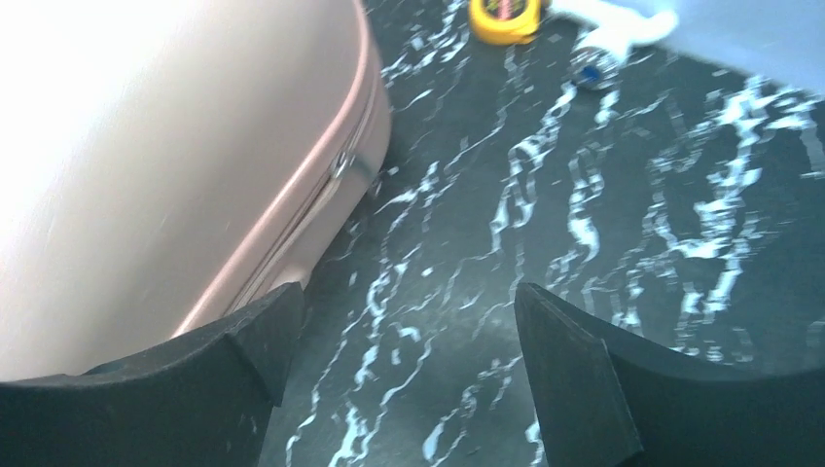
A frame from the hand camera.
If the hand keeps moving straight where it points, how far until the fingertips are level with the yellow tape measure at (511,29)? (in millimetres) Approximately 276 millimetres.
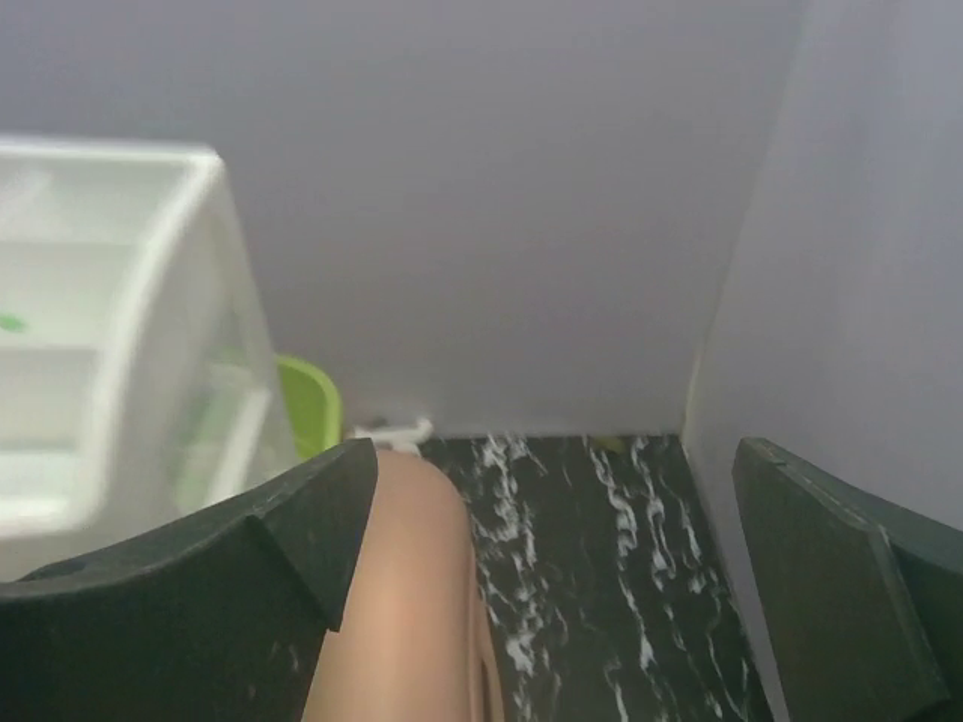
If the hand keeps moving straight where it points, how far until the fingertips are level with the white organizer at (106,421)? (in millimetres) Approximately 34 millimetres.
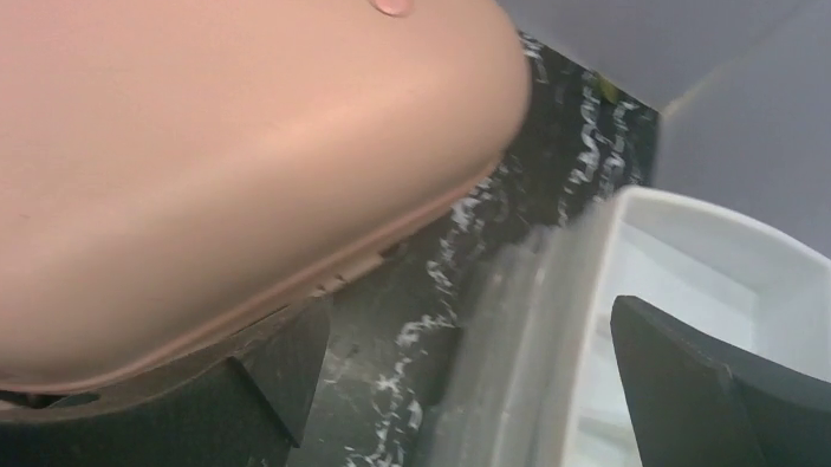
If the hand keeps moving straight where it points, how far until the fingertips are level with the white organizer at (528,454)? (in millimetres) Approximately 27 millimetres.
